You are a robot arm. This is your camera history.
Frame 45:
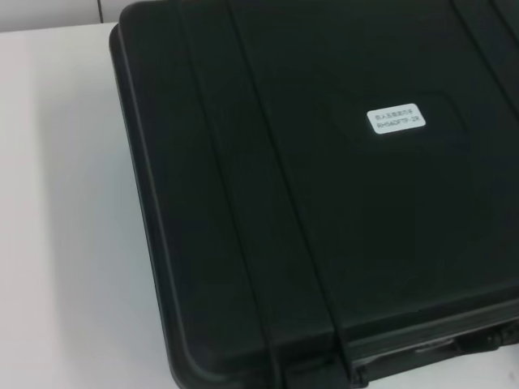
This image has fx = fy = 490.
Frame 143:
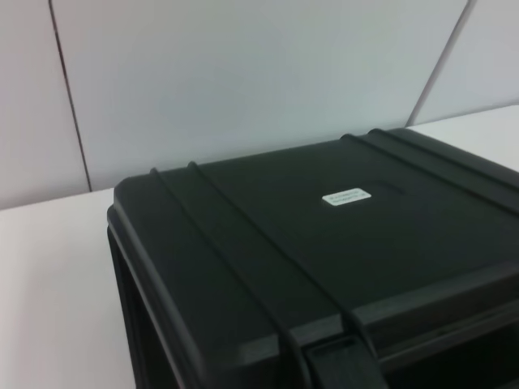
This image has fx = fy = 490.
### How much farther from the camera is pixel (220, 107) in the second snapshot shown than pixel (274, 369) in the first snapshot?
0.302 m.

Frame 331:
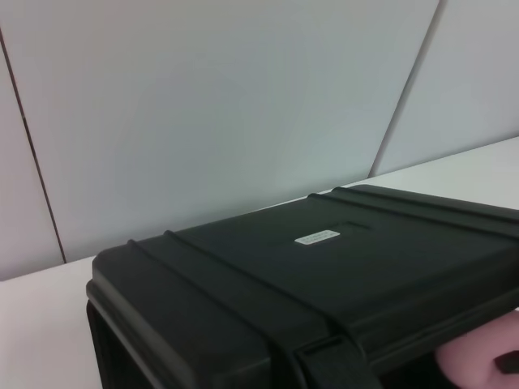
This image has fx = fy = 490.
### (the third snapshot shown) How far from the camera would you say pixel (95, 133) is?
0.429 m.

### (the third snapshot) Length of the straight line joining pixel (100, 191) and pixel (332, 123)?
0.259 m.

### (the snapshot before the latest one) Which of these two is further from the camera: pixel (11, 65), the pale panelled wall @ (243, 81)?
The pale panelled wall @ (243, 81).

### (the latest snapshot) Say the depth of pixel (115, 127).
0.433 m.

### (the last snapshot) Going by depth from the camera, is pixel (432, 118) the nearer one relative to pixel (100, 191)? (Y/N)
N.

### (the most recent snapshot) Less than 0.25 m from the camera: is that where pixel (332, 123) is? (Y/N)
N.

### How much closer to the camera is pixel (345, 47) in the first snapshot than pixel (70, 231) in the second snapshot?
0.192 m.

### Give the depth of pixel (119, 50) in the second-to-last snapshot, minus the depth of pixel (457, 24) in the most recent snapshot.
-0.132 m.

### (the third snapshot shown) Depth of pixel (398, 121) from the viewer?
0.610 m.

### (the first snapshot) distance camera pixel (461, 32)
0.296 m.

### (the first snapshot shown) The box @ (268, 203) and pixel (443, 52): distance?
0.147 m.

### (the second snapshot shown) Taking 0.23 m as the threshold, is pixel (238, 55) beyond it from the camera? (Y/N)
Y.

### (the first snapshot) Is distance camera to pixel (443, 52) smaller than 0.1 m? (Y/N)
N.

